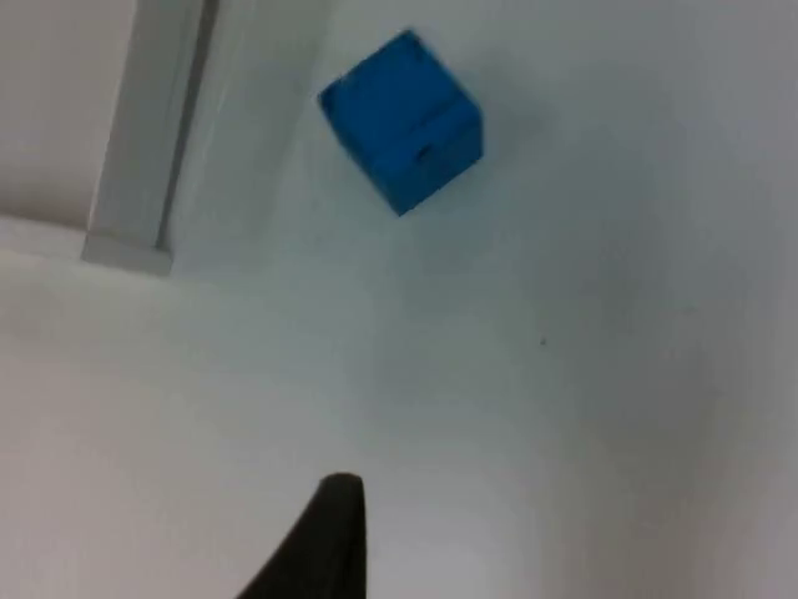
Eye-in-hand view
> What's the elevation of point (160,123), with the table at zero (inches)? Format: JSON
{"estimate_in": 1.4}
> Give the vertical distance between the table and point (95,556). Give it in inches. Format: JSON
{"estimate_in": 0.0}
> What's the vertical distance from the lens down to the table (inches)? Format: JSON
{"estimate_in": 13.0}
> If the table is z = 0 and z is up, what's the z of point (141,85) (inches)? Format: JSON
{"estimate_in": 2.3}
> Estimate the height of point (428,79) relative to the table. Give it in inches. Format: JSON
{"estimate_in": 1.9}
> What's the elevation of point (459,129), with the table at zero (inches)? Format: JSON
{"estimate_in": 1.7}
